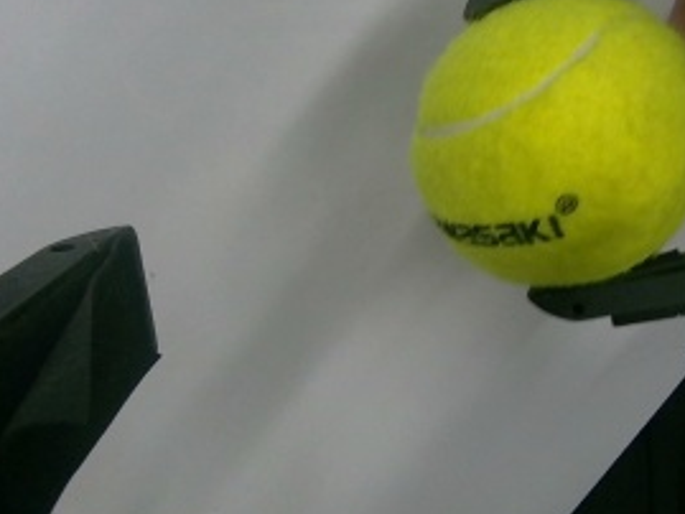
4 cm wide hole, the tennis ball pass or not Answer: nope
